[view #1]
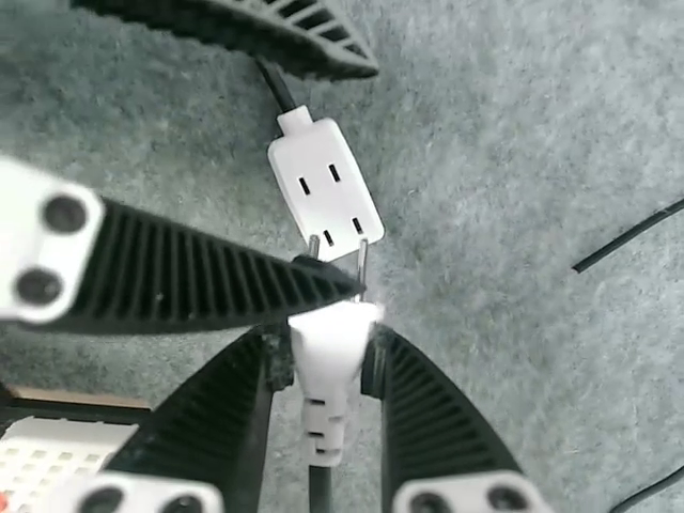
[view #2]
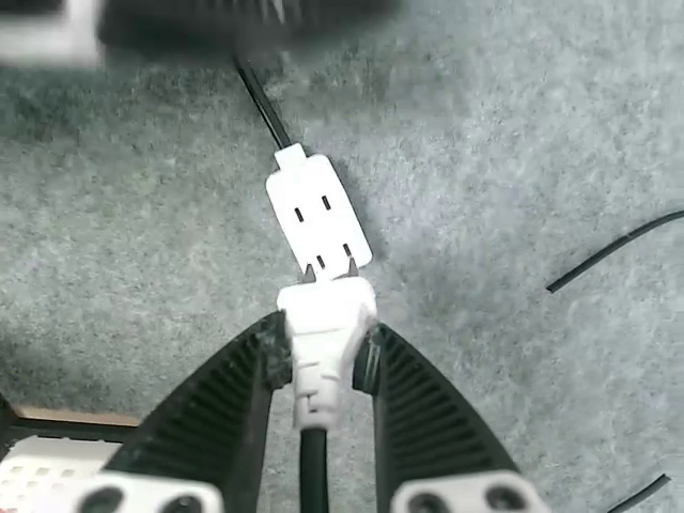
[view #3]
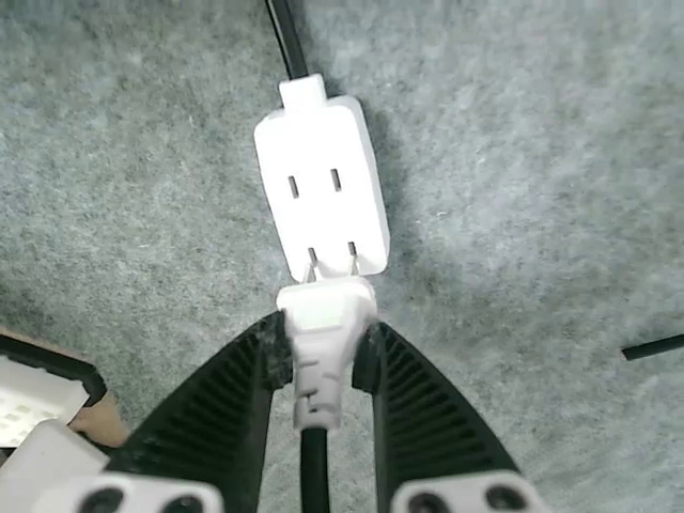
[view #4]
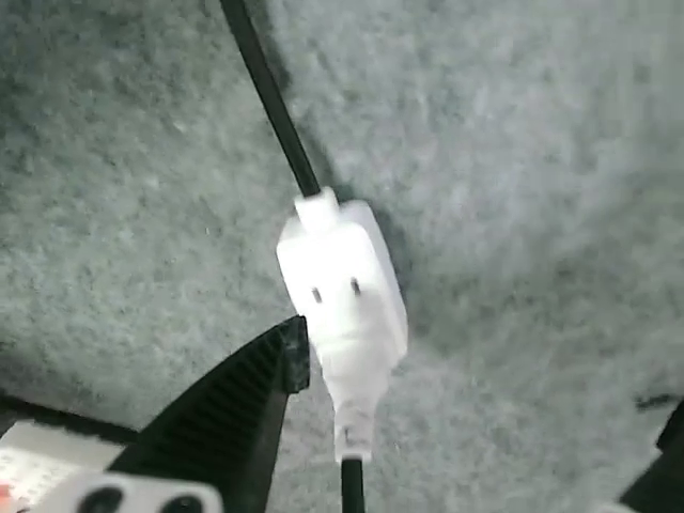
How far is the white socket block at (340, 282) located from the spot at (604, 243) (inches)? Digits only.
3.0

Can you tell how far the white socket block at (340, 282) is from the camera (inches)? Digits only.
5.3

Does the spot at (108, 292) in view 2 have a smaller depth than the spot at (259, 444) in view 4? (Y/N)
N

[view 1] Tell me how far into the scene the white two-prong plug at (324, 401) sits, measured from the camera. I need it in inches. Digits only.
4.6

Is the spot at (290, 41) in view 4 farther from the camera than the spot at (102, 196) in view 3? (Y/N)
N

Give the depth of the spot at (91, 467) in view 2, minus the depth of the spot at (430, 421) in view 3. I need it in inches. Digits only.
4.6

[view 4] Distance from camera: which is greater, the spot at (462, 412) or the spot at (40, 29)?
spot at (462, 412)

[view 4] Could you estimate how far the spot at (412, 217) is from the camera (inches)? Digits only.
5.5

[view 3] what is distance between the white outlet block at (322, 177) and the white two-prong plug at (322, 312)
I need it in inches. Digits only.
1.4

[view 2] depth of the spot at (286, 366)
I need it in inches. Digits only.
4.6

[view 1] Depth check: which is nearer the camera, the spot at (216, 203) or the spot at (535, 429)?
spot at (216, 203)

